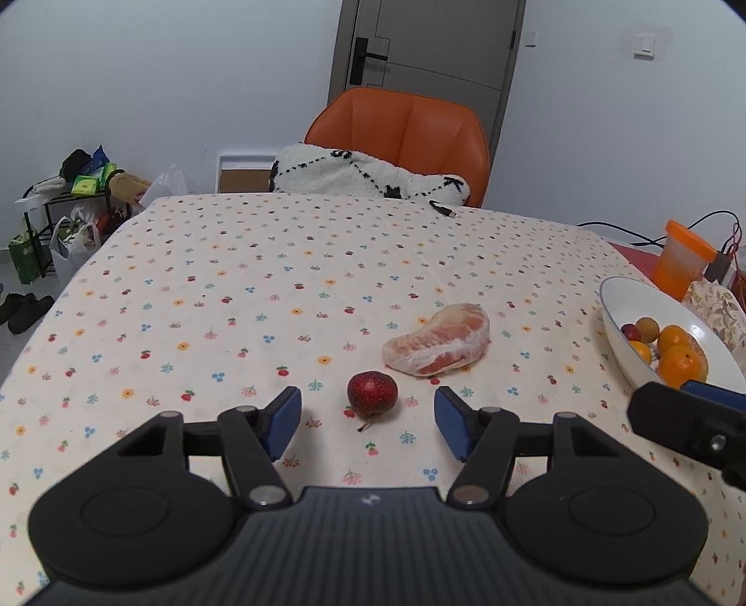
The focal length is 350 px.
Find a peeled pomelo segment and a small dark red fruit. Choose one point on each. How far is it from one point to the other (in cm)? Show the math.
Peeled pomelo segment: pixel (438, 346), depth ≈ 20.1 cm
Small dark red fruit: pixel (372, 394), depth ≈ 16.2 cm
Difference across the image ≈ 4.4 cm
Depth difference = 20.1 - 16.2 = 3.9 cm
Straight-line distance = sqrt(difference across the image^2 + depth difference^2) = sqrt(4.4^2 + 3.9^2) = 5.9 cm
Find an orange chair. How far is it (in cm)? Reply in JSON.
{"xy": [401, 135], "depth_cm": 82.8}
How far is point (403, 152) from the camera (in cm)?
84.4
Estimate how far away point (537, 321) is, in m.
0.266
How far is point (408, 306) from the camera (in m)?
0.257
